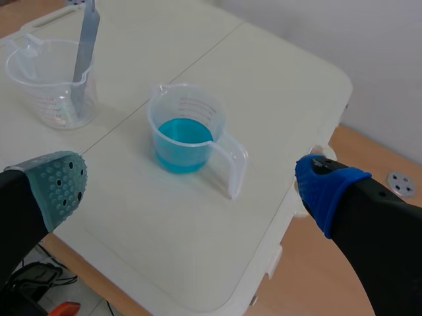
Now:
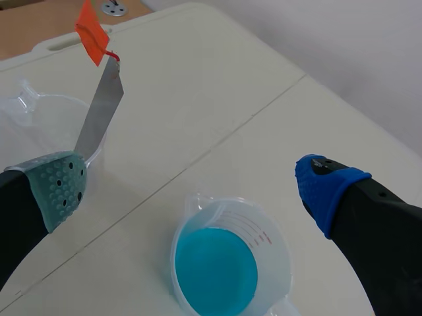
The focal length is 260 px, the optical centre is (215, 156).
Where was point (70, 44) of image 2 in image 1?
[52, 20]
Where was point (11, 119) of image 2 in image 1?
[27, 60]
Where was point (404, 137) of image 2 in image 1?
[336, 64]
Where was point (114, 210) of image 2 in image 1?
[109, 125]
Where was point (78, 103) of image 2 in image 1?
[71, 44]
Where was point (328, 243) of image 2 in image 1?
[268, 129]
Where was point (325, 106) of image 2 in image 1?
[261, 42]
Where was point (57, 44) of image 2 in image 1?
[39, 23]
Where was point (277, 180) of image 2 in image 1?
[227, 95]
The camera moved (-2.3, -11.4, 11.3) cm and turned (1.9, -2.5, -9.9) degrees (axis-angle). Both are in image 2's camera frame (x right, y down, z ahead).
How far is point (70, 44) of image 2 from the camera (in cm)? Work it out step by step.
Same point in image 1: (52, 20)
Lens distortion: small
Without the rotation = (52, 20) rotated by (-1.9, 2.5, 9.9) degrees = (94, 10)
Parallax in y = 10 - 44 = -34 px
Pixels from centre = 10 - 156 = -146 px
Depth = (focal length * move down - pixels from centre * move ahead) / parallax = (260 * (-11.4) - (-146) * 11.3) / (-34) = (-2964 - (-1649.8)) / (-34) = -1314.2 / (-34) = 38.7 cm
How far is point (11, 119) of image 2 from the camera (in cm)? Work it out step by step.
Same point in image 1: (27, 60)
Lens distortion: small
Without the rotation = (27, 60) rotated by (-1.9, 2.5, 9.9) degrees = (64, 44)
Parallax in y = 44 - 119 = -75 px
Pixels from centre = 44 - 156 = -112 px
Depth = (focal length * move down - pixels from centre * move ahead) / parallax = (260 * (-11.4) - (-112) * 11.3) / (-75) = (-2964 - (-1265.6)) / (-75) = -1698.4 / (-75) = 22.6 cm
